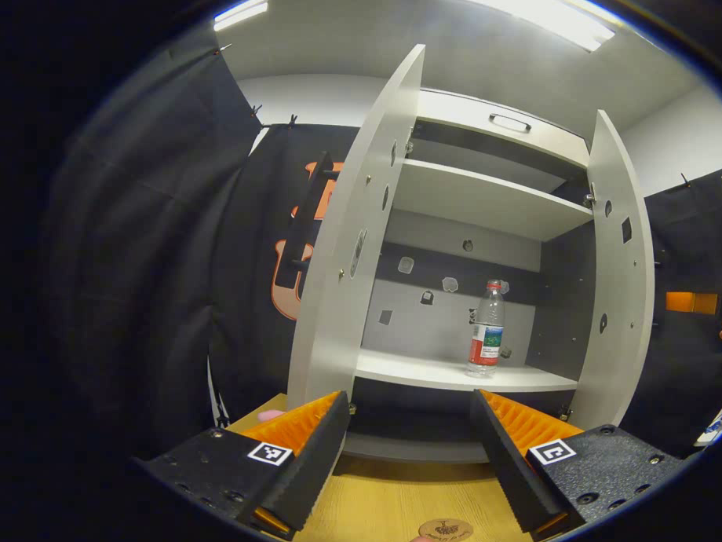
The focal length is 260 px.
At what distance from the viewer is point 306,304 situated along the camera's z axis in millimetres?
182

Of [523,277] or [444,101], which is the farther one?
[523,277]

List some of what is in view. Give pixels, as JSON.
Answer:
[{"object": "pale cabinet", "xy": [492, 198]}, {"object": "wooden table", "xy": [382, 503]}, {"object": "clear plastic bottle", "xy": [487, 329]}]

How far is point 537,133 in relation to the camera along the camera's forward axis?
410 millimetres

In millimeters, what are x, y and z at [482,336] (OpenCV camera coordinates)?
(255, 163, 476)

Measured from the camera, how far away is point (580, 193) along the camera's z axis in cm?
41.8

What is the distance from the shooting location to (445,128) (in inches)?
18.81

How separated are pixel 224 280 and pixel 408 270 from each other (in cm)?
69.8

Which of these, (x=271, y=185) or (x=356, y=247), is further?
(x=271, y=185)

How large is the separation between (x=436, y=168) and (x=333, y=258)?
35.2cm

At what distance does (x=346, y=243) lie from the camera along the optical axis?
0.218 metres

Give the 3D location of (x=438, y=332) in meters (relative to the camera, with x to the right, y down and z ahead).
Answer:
(0.235, 0.219, 0.731)

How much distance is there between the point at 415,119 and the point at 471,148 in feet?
0.593

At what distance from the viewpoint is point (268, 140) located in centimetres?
99.9

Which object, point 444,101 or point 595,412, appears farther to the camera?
point 444,101

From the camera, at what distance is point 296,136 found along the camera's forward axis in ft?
3.290

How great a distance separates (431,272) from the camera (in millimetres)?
742

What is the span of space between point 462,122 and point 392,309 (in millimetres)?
623
